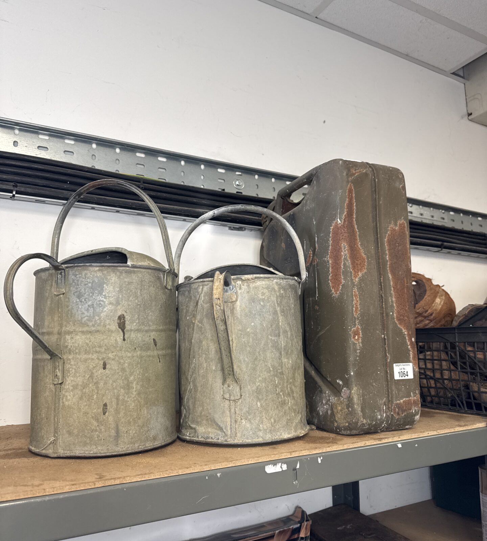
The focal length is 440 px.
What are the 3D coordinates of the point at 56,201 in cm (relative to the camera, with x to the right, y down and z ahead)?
(-48, -18, 114)

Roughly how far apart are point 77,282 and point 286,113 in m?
1.07

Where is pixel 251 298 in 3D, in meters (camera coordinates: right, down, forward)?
(0.02, 0.06, 0.89)

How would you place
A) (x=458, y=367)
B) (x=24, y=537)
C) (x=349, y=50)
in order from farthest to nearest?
1. (x=349, y=50)
2. (x=458, y=367)
3. (x=24, y=537)

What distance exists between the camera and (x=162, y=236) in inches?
41.2

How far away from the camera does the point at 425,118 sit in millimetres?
1976

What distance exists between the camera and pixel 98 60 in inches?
50.1

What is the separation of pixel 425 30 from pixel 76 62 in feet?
4.45

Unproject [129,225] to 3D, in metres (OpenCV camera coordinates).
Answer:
(-0.32, -0.13, 1.25)

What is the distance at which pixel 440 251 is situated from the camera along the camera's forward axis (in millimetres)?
1859

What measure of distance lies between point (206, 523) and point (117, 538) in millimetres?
238

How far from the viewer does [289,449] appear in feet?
2.69

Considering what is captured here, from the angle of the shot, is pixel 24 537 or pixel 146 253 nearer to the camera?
pixel 24 537

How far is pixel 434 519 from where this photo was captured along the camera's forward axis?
148cm

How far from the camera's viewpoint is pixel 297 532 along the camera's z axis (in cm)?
122

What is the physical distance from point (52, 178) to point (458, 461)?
155 centimetres

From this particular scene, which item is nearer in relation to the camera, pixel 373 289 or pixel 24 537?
pixel 24 537

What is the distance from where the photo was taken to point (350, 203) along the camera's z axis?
38.9 inches

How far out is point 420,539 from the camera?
1304 mm

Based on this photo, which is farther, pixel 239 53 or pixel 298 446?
pixel 239 53

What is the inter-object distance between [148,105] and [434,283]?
51.9 inches

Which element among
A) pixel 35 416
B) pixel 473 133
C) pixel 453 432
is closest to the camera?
pixel 35 416

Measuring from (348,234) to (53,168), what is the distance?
738 millimetres
